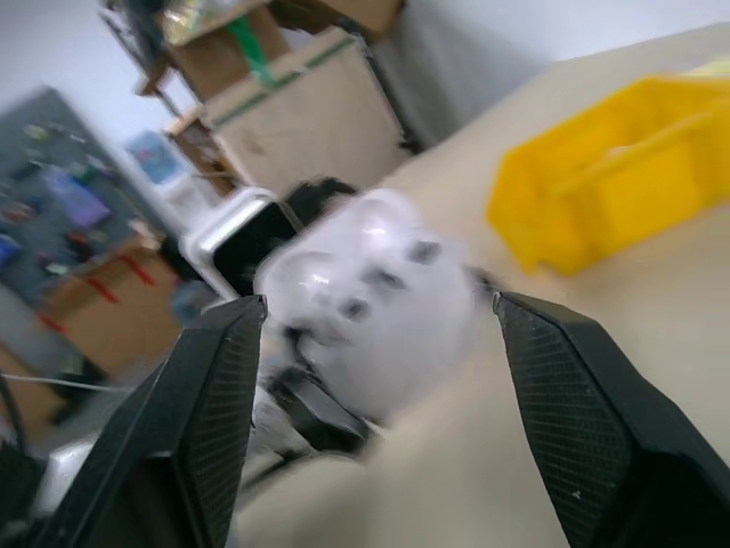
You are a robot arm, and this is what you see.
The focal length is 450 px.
From this vantage point, how far off is the spot at pixel (363, 305) (inches)?
5.1
Estimate the distance between the camera and the spot at pixel (444, 267). [inches]
5.2
Give me the direct distance from the spot at pixel (363, 305) to the spot at pixel (444, 267). [inches]
1.0
Tell me the distance from the camera to the spot at pixel (724, 163). [inches]
13.3
depth check: the spot at pixel (339, 380) beyond the spot at pixel (559, 322)?
yes
Which of the two, the spot at pixel (564, 502) or the spot at pixel (225, 223), is further from the camera?
spot at pixel (225, 223)
